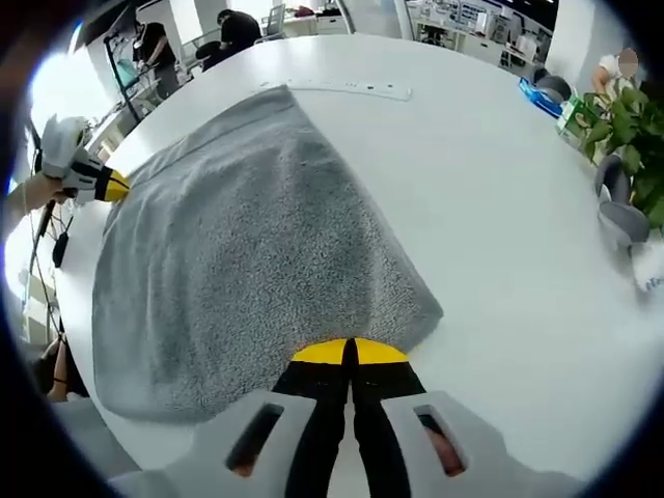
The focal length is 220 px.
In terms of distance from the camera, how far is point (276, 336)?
0.117 m

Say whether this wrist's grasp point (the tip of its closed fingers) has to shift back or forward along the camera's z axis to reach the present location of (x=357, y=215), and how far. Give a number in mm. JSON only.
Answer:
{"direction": "forward", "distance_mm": 22}

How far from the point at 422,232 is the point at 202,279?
0.163m

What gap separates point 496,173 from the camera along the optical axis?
0.590ft

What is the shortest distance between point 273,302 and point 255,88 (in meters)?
0.375

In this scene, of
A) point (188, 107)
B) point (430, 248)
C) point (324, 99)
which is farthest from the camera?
point (188, 107)

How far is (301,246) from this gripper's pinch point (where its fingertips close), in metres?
0.067

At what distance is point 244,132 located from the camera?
0.689ft

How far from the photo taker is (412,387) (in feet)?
0.216

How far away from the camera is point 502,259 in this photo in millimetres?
138

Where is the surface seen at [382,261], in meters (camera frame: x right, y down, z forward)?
(0.024, 0.012, 0.135)

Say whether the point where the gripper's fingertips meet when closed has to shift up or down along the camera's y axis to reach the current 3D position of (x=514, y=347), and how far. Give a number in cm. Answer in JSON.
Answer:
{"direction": "down", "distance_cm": 1.9}

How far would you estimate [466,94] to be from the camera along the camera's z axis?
0.889 ft

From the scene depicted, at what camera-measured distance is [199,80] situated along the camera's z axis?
44.1 cm

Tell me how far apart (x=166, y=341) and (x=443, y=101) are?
1.387 ft

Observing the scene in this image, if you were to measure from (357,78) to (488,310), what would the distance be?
36.7 centimetres

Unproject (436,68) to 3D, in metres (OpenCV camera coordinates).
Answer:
(0.202, -0.380, 0.334)

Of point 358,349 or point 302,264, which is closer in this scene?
point 358,349

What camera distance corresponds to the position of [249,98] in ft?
0.803

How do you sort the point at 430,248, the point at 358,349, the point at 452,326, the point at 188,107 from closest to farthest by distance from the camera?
1. the point at 358,349
2. the point at 452,326
3. the point at 430,248
4. the point at 188,107

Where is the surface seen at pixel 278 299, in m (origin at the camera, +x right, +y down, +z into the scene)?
(-0.040, 0.034, 0.127)

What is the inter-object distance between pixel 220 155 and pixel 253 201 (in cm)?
9.2

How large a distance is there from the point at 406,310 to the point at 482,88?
0.472 m

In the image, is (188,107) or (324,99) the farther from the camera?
(188,107)

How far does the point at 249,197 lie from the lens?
0.522 feet

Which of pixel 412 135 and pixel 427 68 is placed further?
pixel 427 68

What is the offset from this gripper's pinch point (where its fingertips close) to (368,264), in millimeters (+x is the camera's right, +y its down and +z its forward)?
(4, -43, 6)
